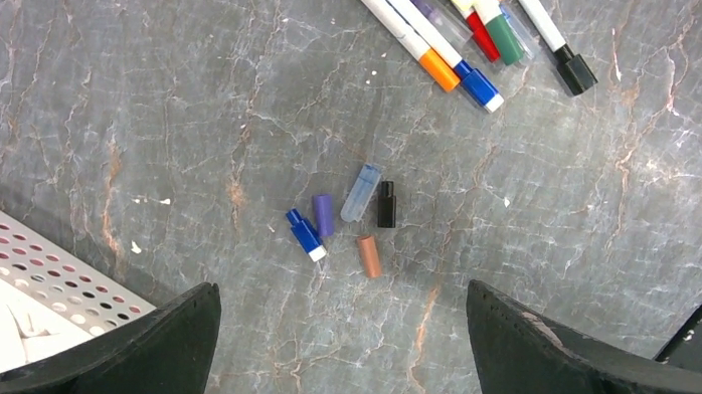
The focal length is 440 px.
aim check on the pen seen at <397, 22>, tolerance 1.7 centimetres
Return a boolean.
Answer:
False
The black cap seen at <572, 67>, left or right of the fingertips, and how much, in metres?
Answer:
Centering the tool tip on the black cap seen at <572, 67> calls for a sideways translation of 0.150 metres right.
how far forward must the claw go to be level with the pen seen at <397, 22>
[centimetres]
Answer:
The gripper's remaining advance to be level with the pen seen at <397, 22> is 21.2 centimetres.
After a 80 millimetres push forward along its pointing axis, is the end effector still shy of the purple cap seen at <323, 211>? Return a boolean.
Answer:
True
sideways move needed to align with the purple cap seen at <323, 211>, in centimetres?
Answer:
The lateral offset of the purple cap seen at <323, 211> from the gripper fingertips is 1.4 centimetres left.
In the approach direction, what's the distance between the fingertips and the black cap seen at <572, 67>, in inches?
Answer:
In the gripper's forward direction, the gap from the tips to the black cap seen at <572, 67> measures 7.2 inches.
